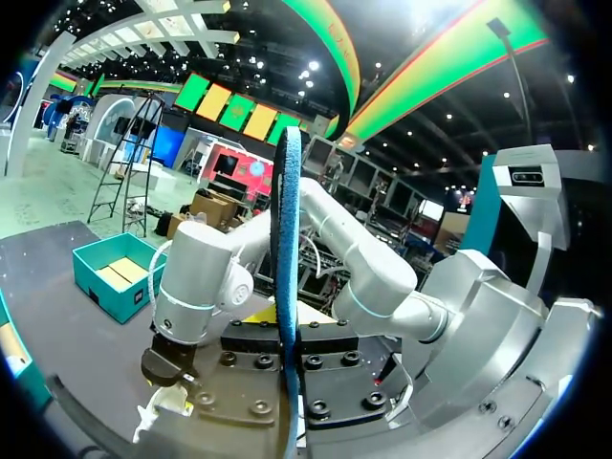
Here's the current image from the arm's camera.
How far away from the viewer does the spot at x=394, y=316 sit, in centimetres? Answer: 36 cm
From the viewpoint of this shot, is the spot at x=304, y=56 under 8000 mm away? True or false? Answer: True
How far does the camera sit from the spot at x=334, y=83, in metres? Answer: 4.19 m
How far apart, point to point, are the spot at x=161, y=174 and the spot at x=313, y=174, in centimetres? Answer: 454 cm
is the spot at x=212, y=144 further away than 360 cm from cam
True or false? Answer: True
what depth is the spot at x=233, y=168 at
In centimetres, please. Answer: 654 cm
